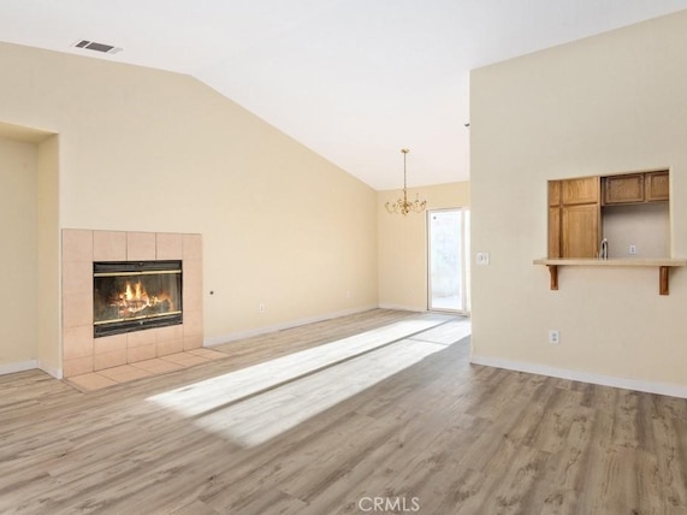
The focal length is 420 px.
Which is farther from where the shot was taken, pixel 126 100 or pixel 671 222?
pixel 126 100

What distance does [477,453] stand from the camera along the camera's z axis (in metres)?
2.54

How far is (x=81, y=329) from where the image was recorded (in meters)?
4.43

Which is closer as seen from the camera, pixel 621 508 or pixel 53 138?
pixel 621 508

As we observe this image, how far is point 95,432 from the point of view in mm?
2980

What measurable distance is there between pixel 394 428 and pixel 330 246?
5.00 m

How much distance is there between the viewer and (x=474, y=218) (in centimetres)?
452

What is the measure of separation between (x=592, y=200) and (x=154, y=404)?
4.76 metres

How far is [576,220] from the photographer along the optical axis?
4.58m

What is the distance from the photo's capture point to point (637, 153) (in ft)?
11.8

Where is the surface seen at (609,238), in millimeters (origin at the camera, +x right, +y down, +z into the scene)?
(2899, -203, 4434)

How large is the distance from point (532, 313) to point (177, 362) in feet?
12.8

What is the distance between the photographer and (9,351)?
4508mm

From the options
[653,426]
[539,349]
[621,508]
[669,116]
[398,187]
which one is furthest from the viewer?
[398,187]

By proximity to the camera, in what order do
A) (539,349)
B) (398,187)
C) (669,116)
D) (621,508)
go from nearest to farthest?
1. (621,508)
2. (669,116)
3. (539,349)
4. (398,187)

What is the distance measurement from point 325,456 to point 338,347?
9.24 feet

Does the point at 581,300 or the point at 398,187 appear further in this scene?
the point at 398,187

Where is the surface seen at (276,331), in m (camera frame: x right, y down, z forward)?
(-1.03, 1.14, 6.45)

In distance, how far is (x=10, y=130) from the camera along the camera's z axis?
4183 mm

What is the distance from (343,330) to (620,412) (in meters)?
3.98

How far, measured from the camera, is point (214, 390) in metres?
3.79

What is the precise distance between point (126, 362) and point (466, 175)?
6.04 meters

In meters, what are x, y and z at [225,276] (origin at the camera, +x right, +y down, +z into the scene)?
(-1.64, 0.26, 5.85)
